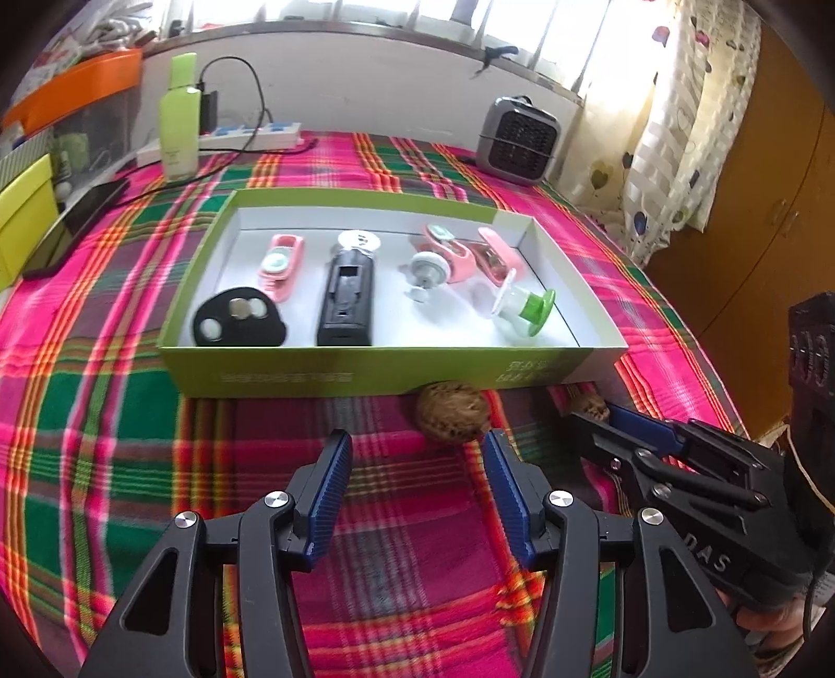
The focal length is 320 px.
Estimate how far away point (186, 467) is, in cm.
10.3
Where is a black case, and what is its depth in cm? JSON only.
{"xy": [346, 298], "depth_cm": 15.3}
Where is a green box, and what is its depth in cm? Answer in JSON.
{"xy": [366, 368], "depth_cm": 12.7}
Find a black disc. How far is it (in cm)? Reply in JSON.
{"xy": [238, 318], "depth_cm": 12.5}
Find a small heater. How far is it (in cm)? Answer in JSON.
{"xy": [518, 140], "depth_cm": 37.6}
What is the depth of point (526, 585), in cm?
10.4
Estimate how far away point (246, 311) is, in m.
0.127
